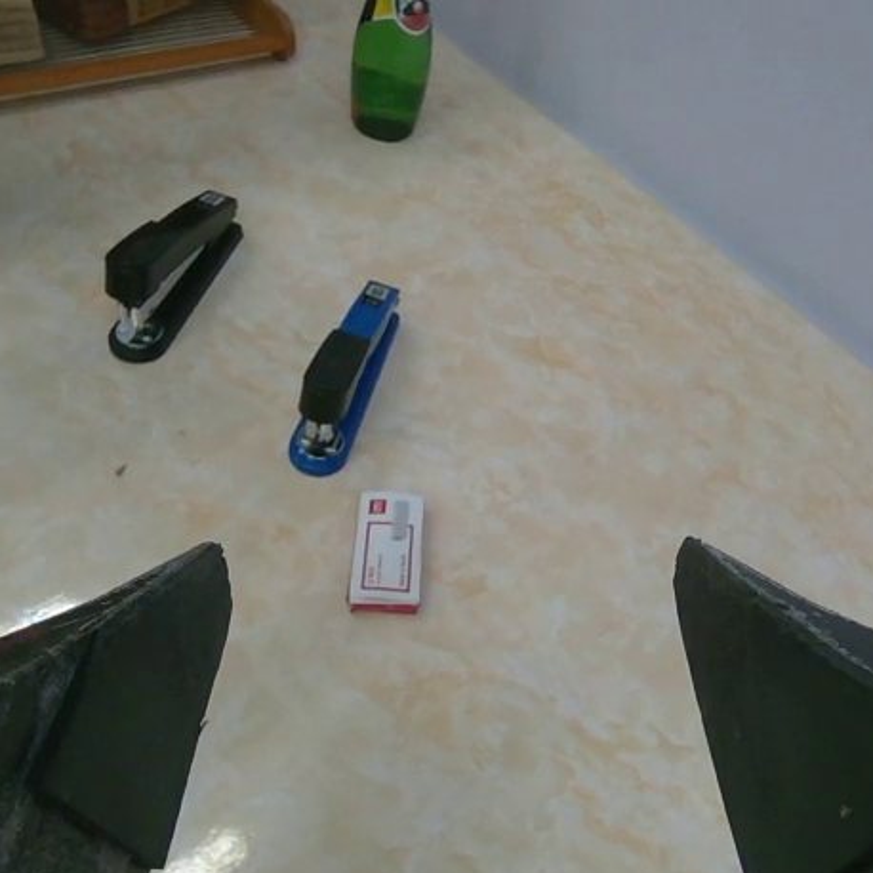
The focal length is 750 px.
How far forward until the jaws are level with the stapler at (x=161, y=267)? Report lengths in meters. about 0.306 m
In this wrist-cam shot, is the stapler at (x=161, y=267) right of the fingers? no
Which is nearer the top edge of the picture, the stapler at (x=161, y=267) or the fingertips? the stapler at (x=161, y=267)
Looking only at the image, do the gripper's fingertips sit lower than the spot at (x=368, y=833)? no
